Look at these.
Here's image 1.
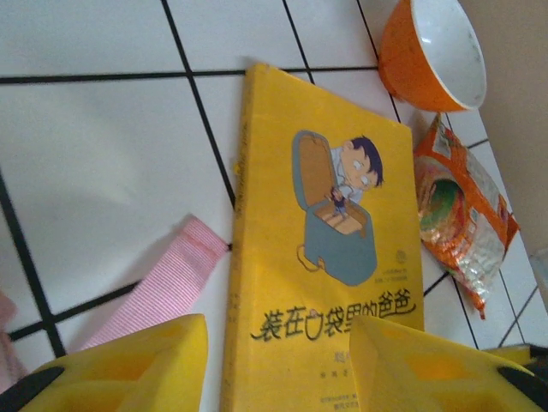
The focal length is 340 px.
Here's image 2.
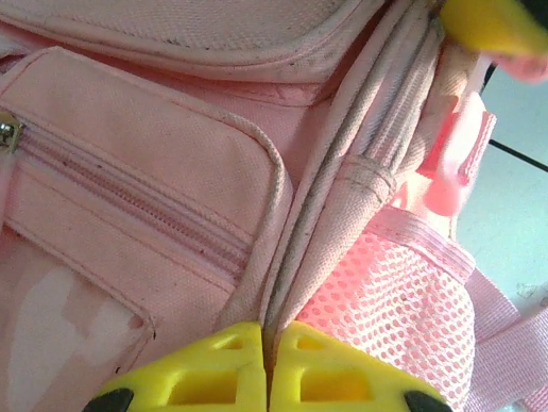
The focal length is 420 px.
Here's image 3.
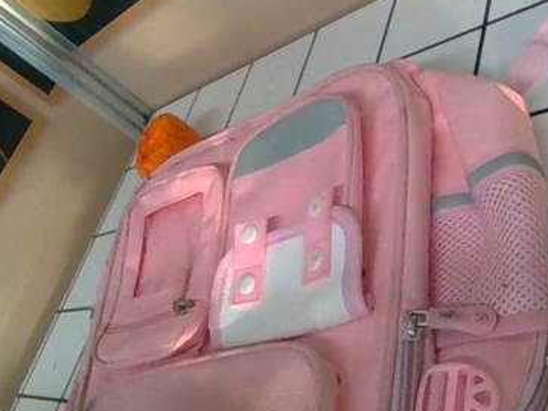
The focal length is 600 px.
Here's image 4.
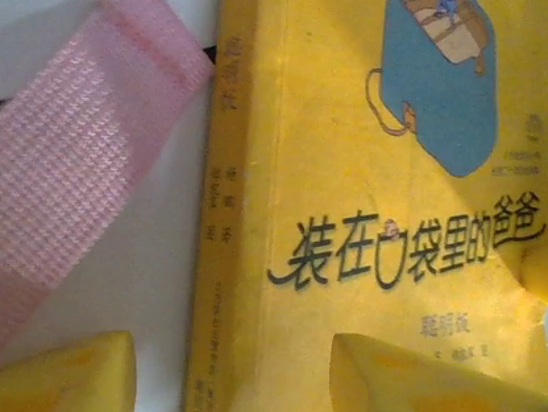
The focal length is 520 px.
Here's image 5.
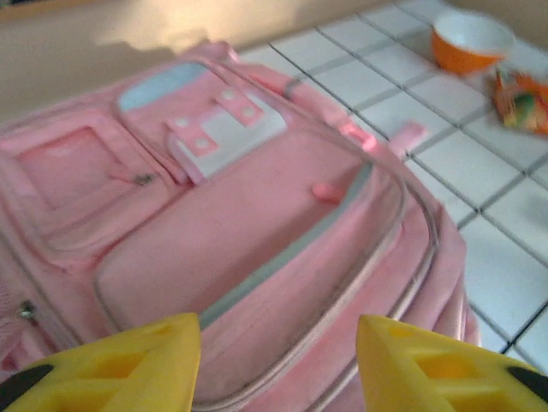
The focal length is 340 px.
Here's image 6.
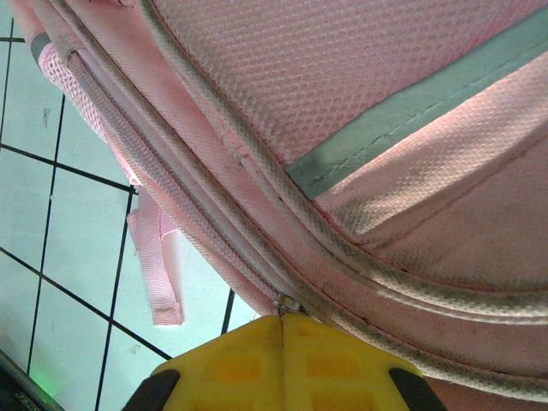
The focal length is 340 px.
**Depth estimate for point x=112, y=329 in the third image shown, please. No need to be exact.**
46 cm

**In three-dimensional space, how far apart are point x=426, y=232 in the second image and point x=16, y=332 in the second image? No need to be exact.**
11 cm

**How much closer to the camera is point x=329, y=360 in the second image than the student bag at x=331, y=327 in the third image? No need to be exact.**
24 cm

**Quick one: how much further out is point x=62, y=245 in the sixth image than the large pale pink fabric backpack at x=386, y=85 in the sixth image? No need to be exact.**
20 cm

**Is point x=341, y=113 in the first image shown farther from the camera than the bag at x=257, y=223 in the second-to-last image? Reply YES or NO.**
NO

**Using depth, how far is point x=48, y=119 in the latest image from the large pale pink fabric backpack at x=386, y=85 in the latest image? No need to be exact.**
31 cm

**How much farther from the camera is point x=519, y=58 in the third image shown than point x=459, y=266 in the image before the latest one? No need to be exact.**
14 cm

